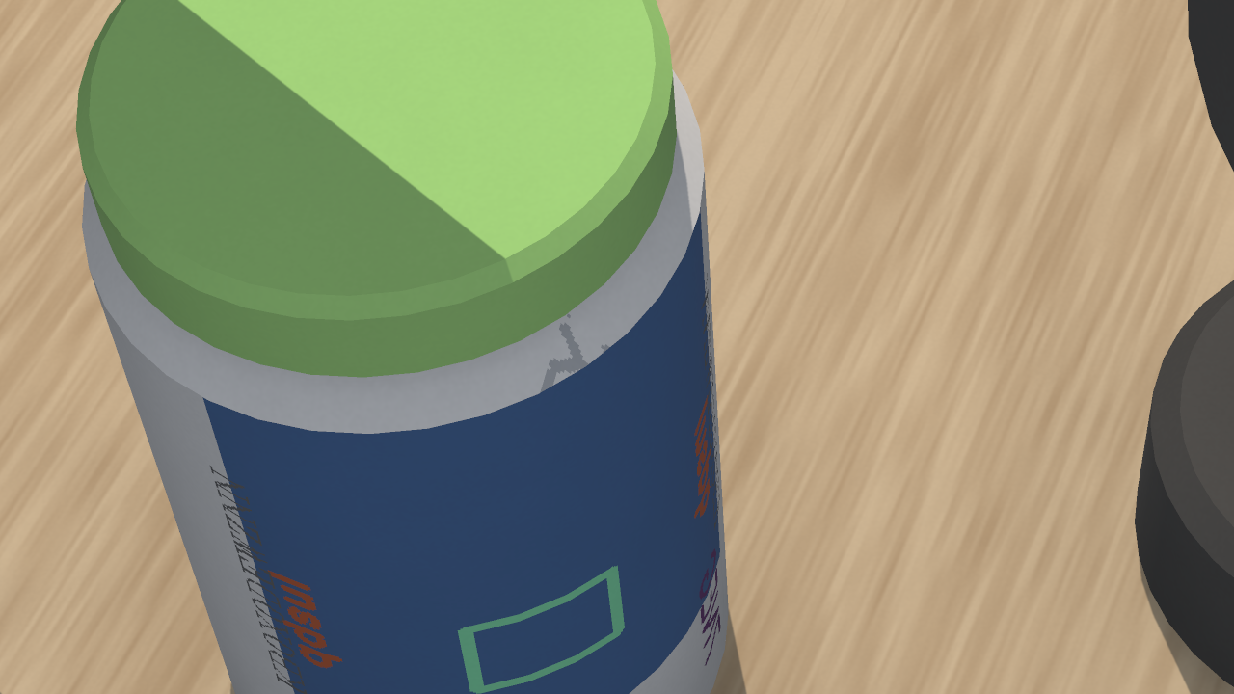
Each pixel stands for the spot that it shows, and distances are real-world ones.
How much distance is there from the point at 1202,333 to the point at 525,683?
4.81 inches

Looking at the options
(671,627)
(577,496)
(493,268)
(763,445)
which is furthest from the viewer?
(763,445)

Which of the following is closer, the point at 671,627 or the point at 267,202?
the point at 267,202

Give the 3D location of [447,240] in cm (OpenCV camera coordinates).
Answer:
(-1.9, -1.2, 31.8)

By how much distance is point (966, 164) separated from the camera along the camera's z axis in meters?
0.493

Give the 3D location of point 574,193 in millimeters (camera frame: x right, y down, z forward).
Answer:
(-5, -18, 321)

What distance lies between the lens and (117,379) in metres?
0.476

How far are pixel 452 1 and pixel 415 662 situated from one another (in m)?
0.090

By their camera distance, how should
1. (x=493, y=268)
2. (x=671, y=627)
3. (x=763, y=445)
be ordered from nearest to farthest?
(x=493, y=268) < (x=671, y=627) < (x=763, y=445)

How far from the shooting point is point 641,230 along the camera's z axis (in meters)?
0.332

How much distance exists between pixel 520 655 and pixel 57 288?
15.4cm

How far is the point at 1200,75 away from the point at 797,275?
12.8cm

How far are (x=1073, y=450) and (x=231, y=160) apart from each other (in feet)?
0.590

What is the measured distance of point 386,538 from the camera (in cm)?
34.6

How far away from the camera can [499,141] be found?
0.327m

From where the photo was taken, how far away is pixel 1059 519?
1.467 feet

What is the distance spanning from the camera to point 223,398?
0.331 meters

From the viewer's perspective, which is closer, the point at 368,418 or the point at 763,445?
the point at 368,418

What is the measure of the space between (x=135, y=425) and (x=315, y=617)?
114 millimetres

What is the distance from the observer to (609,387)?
1.111 feet

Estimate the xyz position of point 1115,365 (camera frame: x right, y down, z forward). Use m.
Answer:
(0.084, 0.003, 0.465)

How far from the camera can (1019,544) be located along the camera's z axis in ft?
1.459

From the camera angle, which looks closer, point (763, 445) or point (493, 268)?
point (493, 268)
